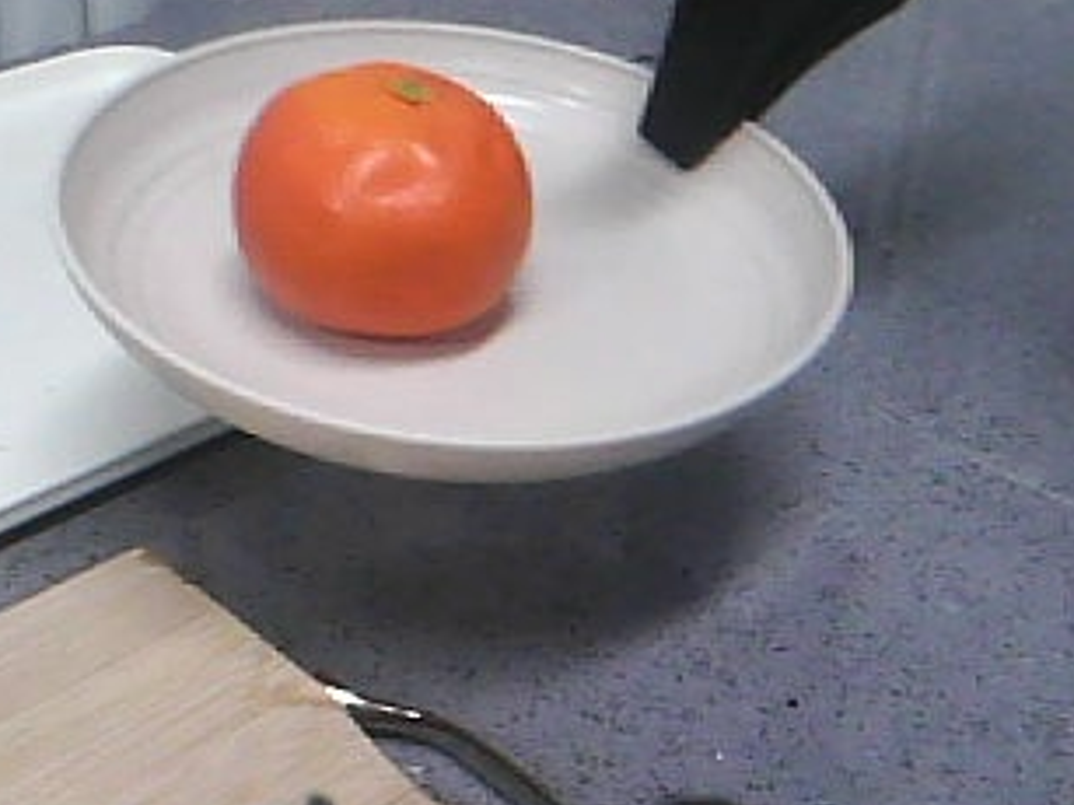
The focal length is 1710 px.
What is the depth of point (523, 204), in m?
0.42
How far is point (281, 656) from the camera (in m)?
0.40
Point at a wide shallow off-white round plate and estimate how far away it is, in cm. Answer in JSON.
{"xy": [676, 295], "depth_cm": 45.0}
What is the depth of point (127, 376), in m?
0.53
